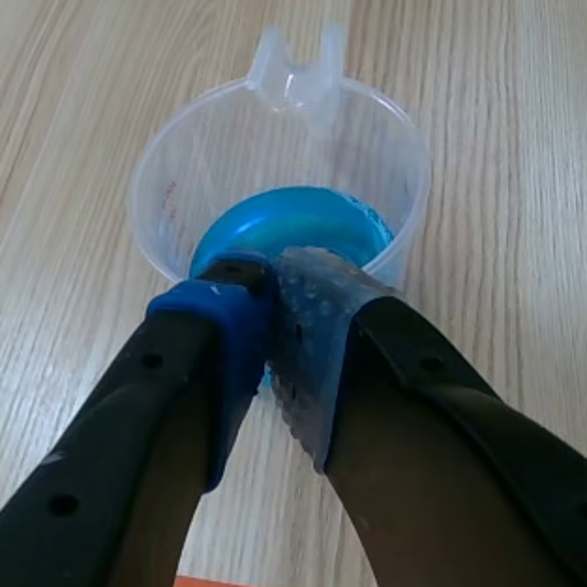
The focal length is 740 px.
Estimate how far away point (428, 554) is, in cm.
8.5
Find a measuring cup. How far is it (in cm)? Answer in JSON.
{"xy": [291, 126], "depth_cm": 26.6}
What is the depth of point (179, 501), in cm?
9.2
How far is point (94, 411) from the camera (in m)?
0.081
